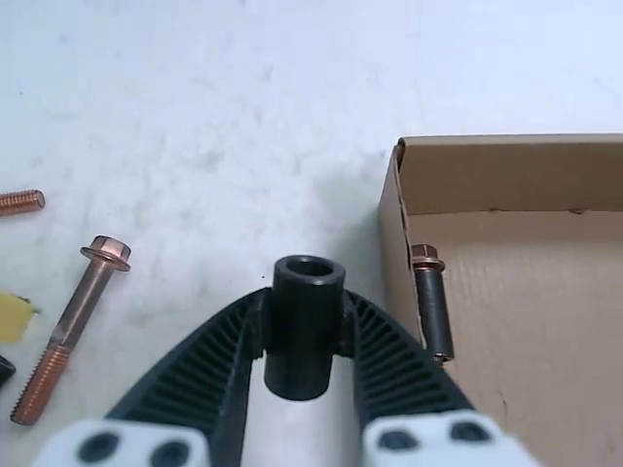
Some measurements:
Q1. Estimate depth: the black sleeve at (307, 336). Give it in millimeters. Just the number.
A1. 119

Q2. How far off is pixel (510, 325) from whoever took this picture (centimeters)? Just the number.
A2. 18.8

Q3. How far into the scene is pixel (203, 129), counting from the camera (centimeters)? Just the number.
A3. 23.0

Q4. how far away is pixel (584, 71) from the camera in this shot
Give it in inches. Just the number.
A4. 10.1

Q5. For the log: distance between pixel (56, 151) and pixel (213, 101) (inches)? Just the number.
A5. 3.3

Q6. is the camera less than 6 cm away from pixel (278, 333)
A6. No.

